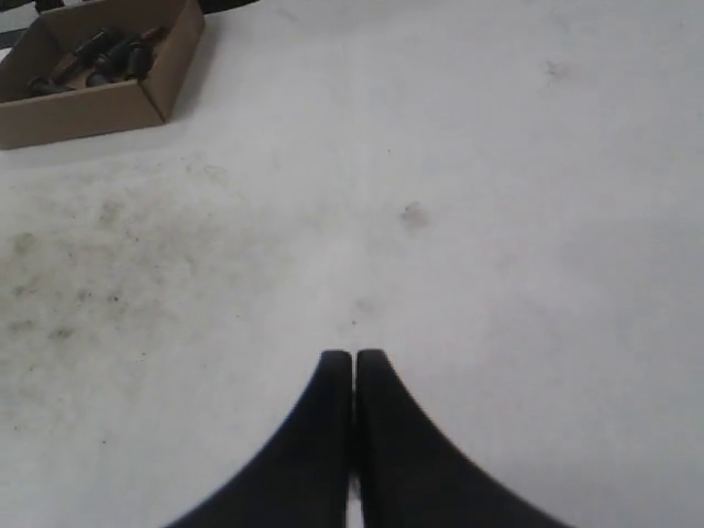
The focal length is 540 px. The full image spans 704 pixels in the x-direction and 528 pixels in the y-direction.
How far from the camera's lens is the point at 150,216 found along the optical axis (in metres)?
0.341

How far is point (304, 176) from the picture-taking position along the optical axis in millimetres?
336

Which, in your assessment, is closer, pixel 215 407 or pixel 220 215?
pixel 215 407

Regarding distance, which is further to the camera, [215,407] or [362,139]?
[362,139]

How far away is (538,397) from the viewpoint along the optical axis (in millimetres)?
220

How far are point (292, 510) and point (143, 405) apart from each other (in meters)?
0.219

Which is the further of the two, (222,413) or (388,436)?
(222,413)

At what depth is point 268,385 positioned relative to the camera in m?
0.249

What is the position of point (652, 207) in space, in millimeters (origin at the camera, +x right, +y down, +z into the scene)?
(148, -15, 267)

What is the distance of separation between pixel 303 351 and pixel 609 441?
13.3cm

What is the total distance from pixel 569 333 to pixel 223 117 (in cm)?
27.9

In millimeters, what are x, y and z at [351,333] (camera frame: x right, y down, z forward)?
(-1, 46, 257)

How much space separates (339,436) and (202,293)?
22.5 centimetres

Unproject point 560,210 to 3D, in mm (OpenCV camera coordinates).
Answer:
(106, -14, 278)

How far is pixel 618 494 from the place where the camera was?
0.192 meters

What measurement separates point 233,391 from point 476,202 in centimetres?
15.8

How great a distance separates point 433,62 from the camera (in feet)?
1.262

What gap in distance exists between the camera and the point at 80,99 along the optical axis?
40.3 centimetres

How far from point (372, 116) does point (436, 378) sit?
0.631 feet

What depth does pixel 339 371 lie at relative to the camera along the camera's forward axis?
0.103 meters

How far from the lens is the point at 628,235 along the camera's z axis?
0.259m

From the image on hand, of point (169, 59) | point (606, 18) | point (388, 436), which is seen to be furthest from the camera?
point (169, 59)

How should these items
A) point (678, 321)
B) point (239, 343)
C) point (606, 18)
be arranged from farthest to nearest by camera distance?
1. point (606, 18)
2. point (239, 343)
3. point (678, 321)
